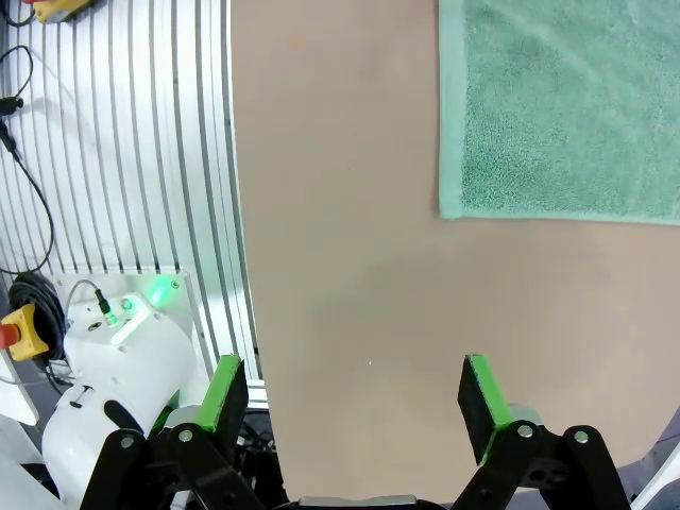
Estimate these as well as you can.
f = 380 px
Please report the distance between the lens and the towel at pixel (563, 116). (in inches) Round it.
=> About 10 inches from the camera.
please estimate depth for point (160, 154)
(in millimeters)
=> 405 millimeters from the camera.
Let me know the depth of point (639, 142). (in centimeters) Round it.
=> Around 25 centimeters.
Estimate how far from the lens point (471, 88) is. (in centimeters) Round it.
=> 25 centimeters, roughly.
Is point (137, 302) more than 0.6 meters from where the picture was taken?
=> nope
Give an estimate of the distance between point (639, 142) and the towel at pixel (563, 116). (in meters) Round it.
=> Around 0.09 meters, point to point.
